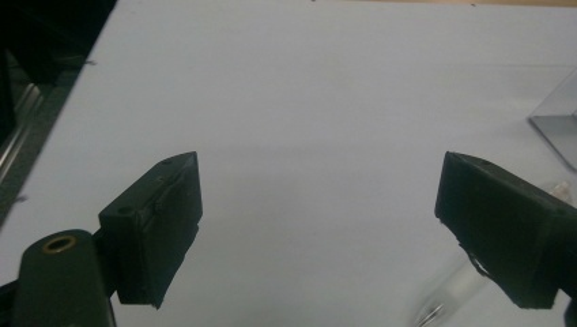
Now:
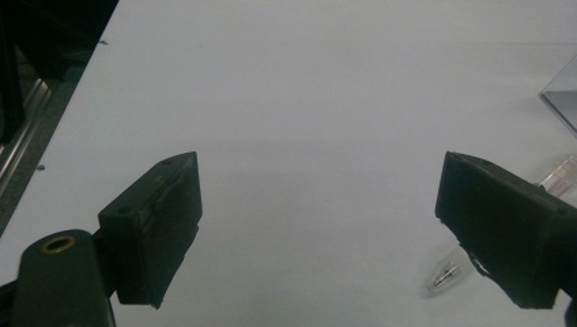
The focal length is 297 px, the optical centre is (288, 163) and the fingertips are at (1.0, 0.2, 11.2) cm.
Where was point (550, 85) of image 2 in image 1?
[538, 109]
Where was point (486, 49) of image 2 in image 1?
[476, 70]
